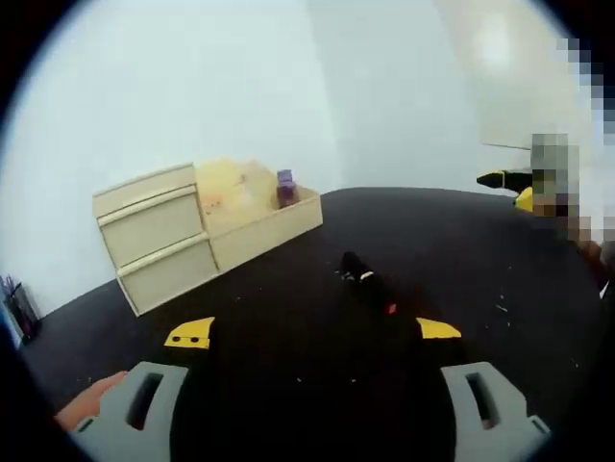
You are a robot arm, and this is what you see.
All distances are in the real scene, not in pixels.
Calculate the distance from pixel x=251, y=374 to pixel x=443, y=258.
Best guess: 0.221 meters.
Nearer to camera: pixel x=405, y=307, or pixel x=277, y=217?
pixel x=405, y=307
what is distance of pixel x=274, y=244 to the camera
0.308 meters.
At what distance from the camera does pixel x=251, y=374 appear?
I'd say 0.105 meters.
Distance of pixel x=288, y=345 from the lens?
Roughly 0.130 meters.
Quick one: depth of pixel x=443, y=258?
Around 0.197 meters.
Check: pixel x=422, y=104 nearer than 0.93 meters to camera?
Yes.
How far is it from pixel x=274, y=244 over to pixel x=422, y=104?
Looks like 0.600 meters.
